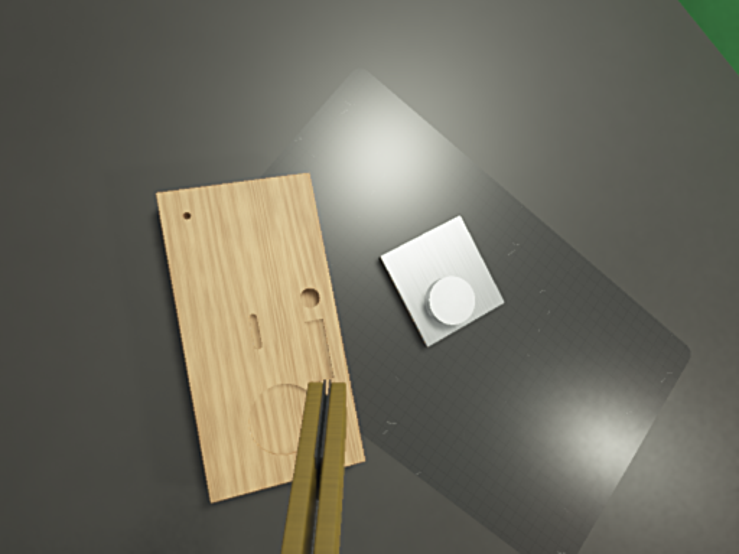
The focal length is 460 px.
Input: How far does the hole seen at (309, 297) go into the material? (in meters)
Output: 0.010m.
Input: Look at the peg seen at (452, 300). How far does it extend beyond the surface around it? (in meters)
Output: 0.012m.
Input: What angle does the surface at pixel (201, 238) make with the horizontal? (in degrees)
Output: 0°.
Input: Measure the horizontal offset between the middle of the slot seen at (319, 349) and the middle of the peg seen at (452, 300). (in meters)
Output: 0.103m.
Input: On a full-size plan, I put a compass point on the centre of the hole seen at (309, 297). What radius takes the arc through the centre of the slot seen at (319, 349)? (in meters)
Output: 0.036m.
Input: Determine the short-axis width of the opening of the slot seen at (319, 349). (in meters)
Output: 0.013m.
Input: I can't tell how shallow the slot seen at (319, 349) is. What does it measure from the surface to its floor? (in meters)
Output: 0.003m.
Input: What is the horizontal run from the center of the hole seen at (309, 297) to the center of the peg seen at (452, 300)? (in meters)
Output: 0.104m.
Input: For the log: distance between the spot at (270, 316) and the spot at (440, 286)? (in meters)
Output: 0.123m.
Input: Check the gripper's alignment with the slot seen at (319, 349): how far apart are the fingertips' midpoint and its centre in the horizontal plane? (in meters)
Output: 0.015m.
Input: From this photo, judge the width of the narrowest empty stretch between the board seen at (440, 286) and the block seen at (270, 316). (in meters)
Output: 0.042m.
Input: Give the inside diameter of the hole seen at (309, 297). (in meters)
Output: 0.014m.
